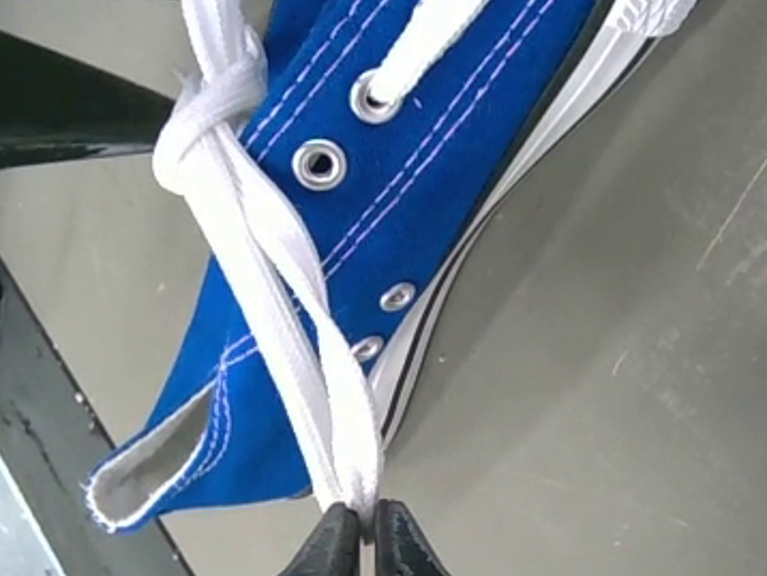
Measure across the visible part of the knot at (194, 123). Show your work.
True size ≈ 3.2 cm
Endpoints: (154, 170), (260, 50)
Size in the image = √((260 − 154)² + (170 − 50)²) = 160 px
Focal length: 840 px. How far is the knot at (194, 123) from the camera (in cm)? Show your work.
Distance = focal length × true size ÷ size in the image = 840 × 3.2 ÷ 160 = 16.8 cm
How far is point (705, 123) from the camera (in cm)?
16.5
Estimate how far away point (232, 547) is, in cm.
34.3
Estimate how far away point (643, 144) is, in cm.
17.5
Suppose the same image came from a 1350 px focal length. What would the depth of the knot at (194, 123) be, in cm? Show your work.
Distance = focal length × true size ÷ size in the image = 1350 × 3.2 ÷ 160 = 27.0 cm
